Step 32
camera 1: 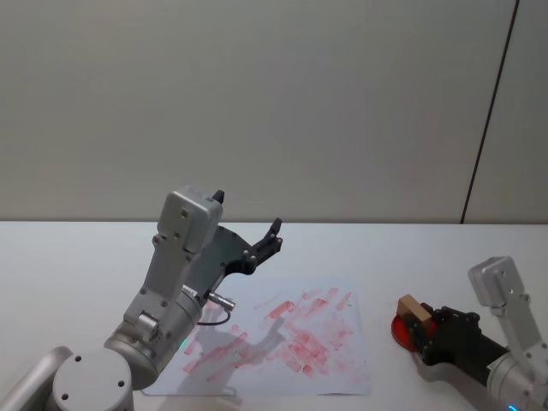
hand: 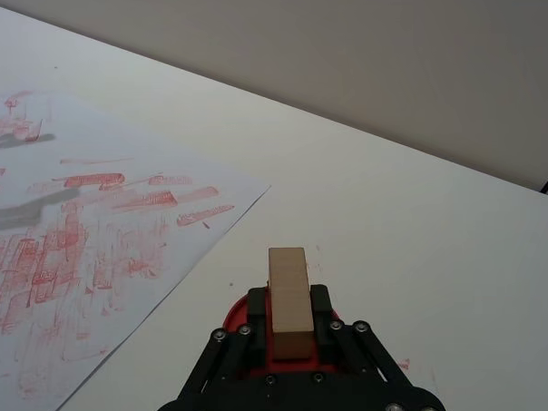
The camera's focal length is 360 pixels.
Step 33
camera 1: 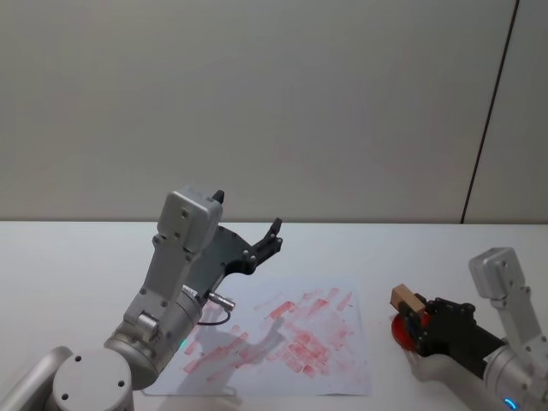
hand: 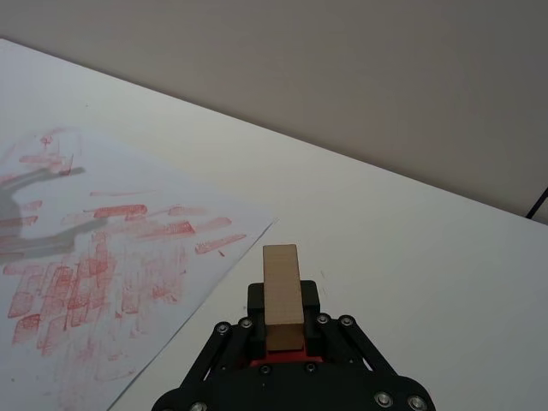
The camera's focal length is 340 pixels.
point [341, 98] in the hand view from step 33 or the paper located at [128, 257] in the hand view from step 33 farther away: point [341, 98] in the hand view from step 33
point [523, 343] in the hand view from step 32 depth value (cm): 19.6
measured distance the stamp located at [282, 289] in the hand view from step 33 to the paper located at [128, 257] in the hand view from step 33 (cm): 13.8
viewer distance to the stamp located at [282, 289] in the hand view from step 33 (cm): 15.5
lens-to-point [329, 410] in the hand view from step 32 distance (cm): 9.6
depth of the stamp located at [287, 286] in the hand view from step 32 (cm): 15.7
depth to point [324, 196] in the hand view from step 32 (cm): 27.3
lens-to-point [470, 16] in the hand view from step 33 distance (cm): 27.8
